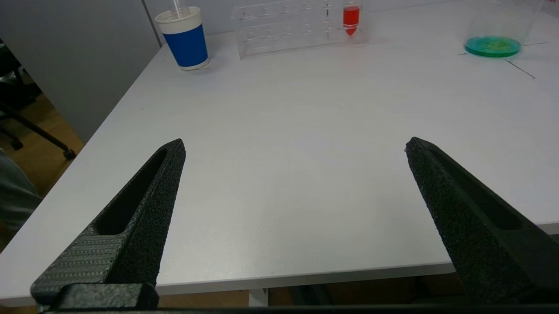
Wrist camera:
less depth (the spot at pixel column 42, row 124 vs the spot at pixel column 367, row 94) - the spot at pixel column 367, row 94
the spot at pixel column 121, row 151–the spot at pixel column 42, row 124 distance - 248.9 centimetres
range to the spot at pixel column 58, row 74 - 83.1 centimetres
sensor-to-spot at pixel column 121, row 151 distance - 36.7 centimetres
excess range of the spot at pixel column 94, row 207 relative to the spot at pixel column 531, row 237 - 22.8 centimetres
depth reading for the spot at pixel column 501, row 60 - 40.6 centimetres
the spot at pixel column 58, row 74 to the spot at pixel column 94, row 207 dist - 76.1 centimetres
